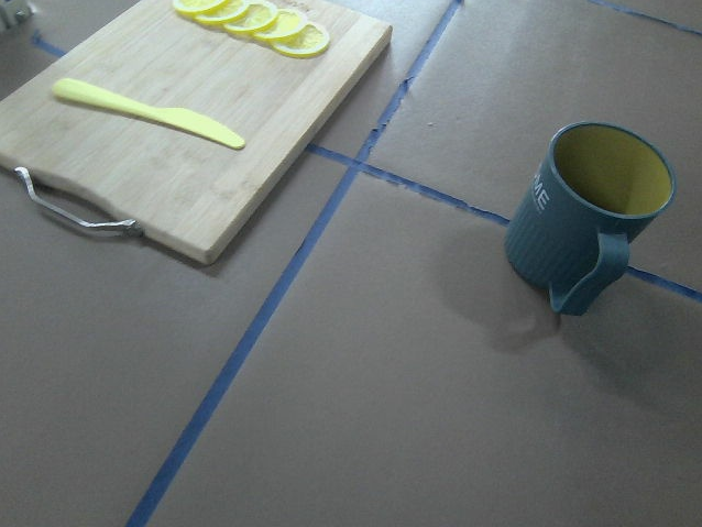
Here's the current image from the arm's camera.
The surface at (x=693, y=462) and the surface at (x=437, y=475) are 167 millimetres apart.
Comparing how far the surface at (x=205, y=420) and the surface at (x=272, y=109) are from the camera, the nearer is the surface at (x=205, y=420).
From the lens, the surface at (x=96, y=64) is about 463 millimetres away.
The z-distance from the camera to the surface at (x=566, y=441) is 323 millimetres.
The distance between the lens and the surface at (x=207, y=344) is 340 millimetres.
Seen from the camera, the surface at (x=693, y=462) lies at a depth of 322 millimetres.
